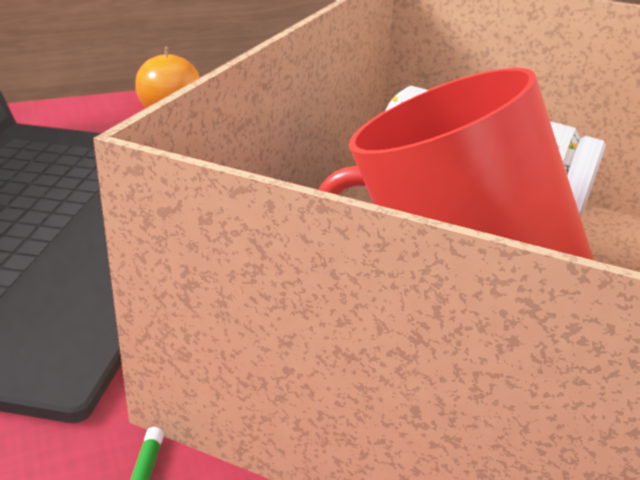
**is pixel 38,364 further away than 90 centimetres from cam
(yes/no)**
no

**If you measured straight from pixel 38,364 to pixel 269,250 with a ruler, what would you get?**
19.7 centimetres

**How far is pixel 510,233 from where the picture was taken?**
33.4 centimetres

